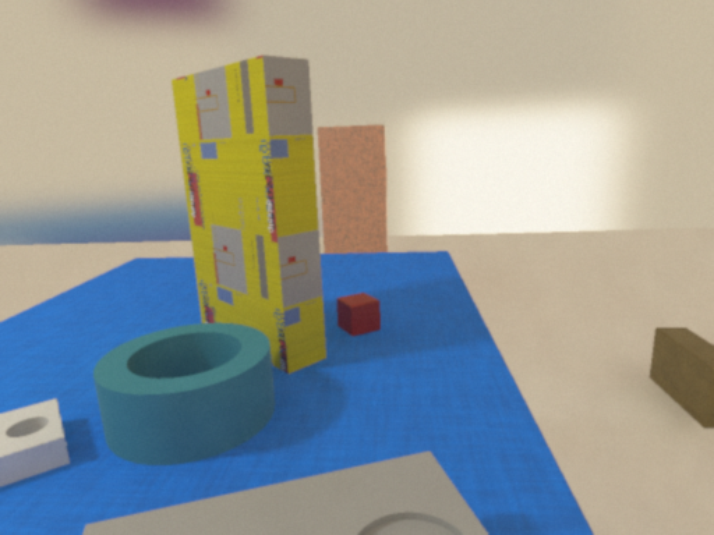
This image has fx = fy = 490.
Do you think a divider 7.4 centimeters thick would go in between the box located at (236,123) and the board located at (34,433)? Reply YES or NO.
YES
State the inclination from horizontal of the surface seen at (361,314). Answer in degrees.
90 deg
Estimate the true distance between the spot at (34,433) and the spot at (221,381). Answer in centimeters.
12.2 centimeters
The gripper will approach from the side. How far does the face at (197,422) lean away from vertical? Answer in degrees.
0 deg
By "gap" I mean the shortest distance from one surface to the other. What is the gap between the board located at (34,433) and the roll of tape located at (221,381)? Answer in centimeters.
2.2 centimeters
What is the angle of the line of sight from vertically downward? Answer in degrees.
75 deg
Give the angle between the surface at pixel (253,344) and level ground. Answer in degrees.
0 deg
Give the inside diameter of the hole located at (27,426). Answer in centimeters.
2.3 centimeters
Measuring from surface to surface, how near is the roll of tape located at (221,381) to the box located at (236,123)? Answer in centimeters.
2.5 centimeters
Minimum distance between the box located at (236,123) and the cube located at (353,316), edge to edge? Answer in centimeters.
4.8 centimeters
